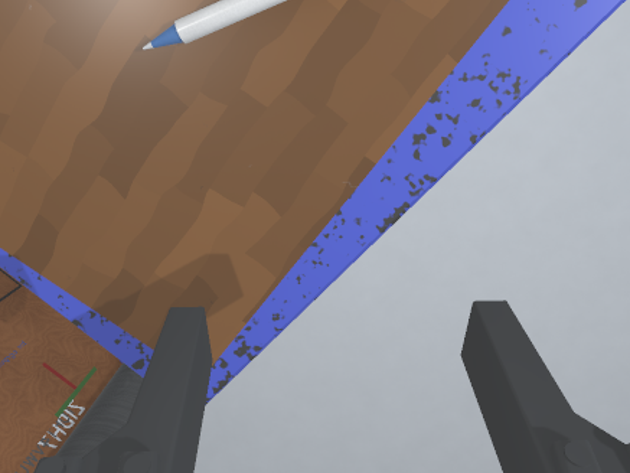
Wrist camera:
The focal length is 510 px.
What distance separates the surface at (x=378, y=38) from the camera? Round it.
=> 19 cm.
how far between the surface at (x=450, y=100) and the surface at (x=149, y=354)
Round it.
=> 18 cm.
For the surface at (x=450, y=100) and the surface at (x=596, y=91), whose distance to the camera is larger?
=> The surface at (x=596, y=91).
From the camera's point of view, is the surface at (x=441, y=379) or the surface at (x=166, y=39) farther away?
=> The surface at (x=441, y=379).
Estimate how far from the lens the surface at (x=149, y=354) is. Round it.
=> 25 cm.
